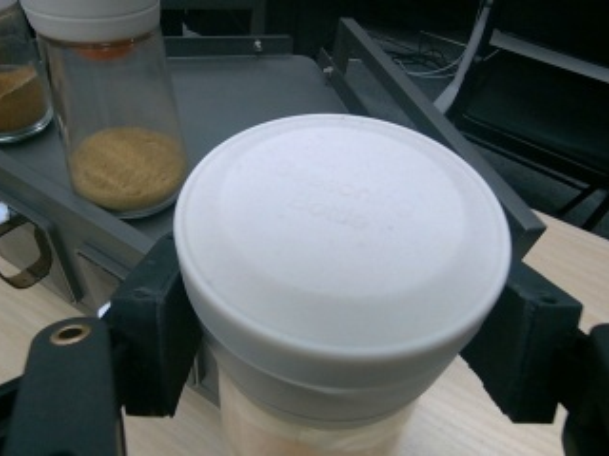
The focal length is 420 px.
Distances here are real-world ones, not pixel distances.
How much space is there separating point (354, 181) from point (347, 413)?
0.133 feet

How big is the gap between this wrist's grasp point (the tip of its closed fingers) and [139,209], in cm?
13.6

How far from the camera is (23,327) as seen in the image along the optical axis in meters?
0.30

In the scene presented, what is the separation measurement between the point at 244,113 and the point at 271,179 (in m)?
0.26

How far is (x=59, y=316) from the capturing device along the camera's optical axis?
12.09 inches

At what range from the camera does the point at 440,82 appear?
2.06 metres

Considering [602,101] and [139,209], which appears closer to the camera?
[139,209]

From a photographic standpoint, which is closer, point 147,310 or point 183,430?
point 147,310

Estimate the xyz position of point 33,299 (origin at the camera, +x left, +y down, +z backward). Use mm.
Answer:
(213, 56, -314)

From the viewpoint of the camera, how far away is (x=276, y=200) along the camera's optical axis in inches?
2.88

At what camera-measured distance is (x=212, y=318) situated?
0.210ft

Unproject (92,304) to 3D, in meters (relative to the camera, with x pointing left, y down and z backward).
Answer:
(0.140, 0.051, -0.267)

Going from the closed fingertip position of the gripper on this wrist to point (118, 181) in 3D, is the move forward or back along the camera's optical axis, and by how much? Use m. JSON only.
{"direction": "forward", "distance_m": 0.088}

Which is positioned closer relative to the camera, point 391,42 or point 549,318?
point 549,318

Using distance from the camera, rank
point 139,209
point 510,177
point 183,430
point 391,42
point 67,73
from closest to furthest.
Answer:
point 67,73 → point 139,209 → point 183,430 → point 510,177 → point 391,42

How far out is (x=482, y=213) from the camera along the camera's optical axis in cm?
7.5

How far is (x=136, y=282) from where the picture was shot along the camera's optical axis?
7.3 cm

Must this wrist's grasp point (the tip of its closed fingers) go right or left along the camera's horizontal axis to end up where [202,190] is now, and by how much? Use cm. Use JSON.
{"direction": "left", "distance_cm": 2.2}

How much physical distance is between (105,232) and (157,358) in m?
0.14

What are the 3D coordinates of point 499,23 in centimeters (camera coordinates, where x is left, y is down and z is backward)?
(-42.0, -44.2, -90.8)

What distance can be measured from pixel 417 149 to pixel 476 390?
286mm

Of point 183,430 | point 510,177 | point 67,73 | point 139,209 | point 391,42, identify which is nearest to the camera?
point 67,73

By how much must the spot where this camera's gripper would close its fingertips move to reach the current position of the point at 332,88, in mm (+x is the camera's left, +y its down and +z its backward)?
(-20, -127, -245)

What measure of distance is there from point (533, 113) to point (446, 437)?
0.99 meters

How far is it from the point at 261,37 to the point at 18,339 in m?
0.32

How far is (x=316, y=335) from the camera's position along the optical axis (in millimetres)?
59

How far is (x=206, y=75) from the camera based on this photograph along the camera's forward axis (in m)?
0.35
